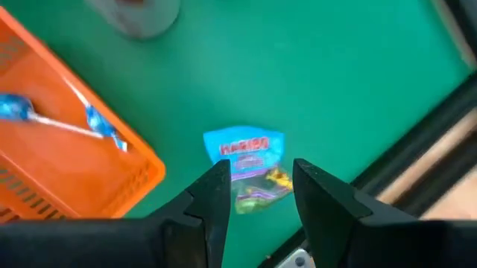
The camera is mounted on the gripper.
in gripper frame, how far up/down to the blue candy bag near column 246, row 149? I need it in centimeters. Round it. Down by 3 cm.
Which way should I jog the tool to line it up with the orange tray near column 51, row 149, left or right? Left.
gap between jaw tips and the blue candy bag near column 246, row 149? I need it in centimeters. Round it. ~11 cm.
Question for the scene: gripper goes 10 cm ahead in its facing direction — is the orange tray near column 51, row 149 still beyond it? No.
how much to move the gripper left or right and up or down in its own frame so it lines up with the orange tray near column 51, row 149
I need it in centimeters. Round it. Left by 16 cm / down by 3 cm.
